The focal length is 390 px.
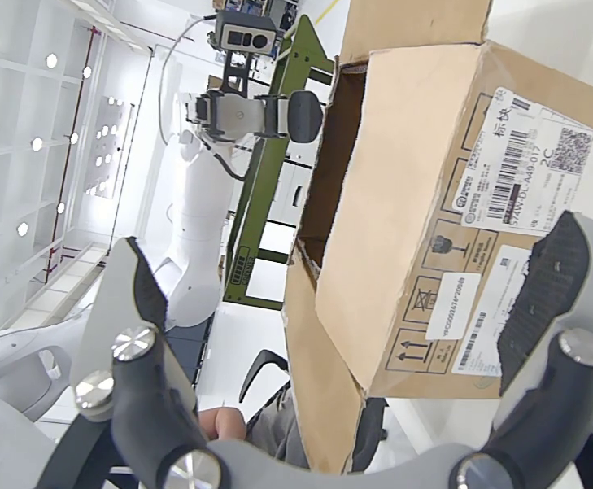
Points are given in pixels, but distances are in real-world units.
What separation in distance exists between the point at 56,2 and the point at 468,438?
756.4 cm

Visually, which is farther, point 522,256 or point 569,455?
point 522,256

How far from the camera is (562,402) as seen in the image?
6.3 cm

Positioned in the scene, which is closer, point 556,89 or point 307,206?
point 556,89

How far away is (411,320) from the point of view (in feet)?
0.823

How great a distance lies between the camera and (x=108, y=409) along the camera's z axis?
0.079 m

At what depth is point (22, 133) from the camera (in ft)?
19.235

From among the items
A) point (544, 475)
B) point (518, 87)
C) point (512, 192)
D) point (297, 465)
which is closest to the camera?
point (544, 475)

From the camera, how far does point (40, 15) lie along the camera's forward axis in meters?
5.538

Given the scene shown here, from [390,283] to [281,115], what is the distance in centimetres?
26.7

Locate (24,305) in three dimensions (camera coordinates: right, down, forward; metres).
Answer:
(-4.221, 0.932, 6.528)

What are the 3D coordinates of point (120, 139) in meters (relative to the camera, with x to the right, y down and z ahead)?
(-3.009, -1.788, 6.855)

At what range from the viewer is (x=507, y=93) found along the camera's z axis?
0.199 m

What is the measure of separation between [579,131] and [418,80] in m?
0.109

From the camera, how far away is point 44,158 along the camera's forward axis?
6414 millimetres

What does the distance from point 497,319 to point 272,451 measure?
2.768 feet

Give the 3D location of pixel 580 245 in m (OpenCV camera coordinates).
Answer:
(0.063, 0.001, 0.079)

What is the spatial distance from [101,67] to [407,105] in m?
7.650

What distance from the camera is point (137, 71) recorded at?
6.577 m

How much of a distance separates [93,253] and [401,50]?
767.4 centimetres

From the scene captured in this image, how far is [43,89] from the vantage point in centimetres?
601.0

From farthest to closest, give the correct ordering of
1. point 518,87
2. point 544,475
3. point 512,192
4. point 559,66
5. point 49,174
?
point 49,174
point 559,66
point 512,192
point 518,87
point 544,475
